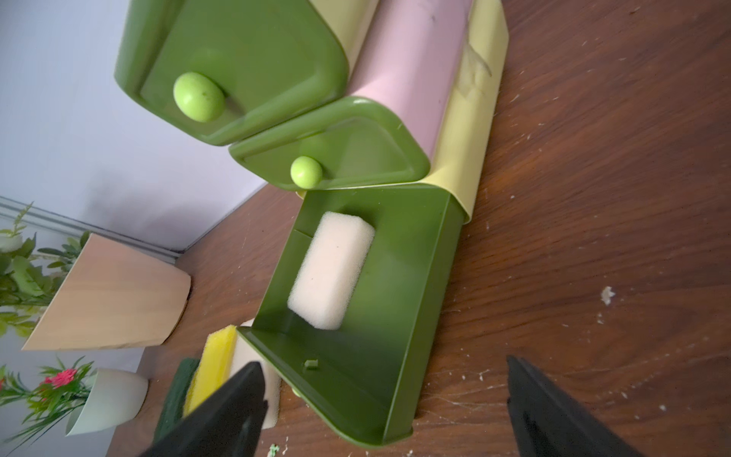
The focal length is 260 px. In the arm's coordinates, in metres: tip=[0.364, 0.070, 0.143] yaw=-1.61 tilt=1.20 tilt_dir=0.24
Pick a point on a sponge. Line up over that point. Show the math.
Sponge: at (333, 261)
Spot straight below the gripper: (483, 402)
Gap right in the picture ≈ -0.119 m
Gap up in the picture ≈ 0.125 m
Picture right, in the arm's axes = (cos(yaw), sin(yaw)) = (cos(-1.61), sin(-1.61)) = (-0.039, -0.999)
Picture up, in the arm's axes = (-sin(yaw), cos(yaw)) = (0.999, -0.039)
Move = gap right × picture right + gap up × picture up = -0.119 × (-0.039, -0.999) + 0.125 × (0.999, -0.039) = (0.130, 0.114) m
New position = tip + move = (0.364, 0.070) + (0.130, 0.114) = (0.494, 0.184) m
Length of the move = √(0.130² + 0.114²) = 0.173 m
Lined up before the move (within 0.02 m)? 0.173 ≥ 0.02, so no
